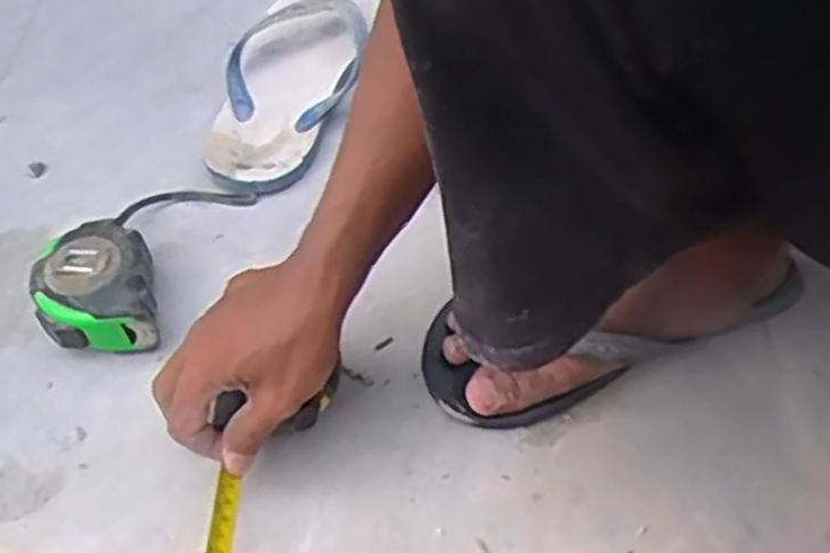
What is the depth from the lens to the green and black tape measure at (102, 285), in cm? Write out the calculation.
Edges: (99, 219), (99, 351)
True size parallel to the image plane ~ 9.0 cm
Size in pixels = 351 - 219 = 132 px
Focal length ~ 890 px
Depth = focal length * true size / size in pixels = 890 * 9.0 / 132 = 60.7 cm
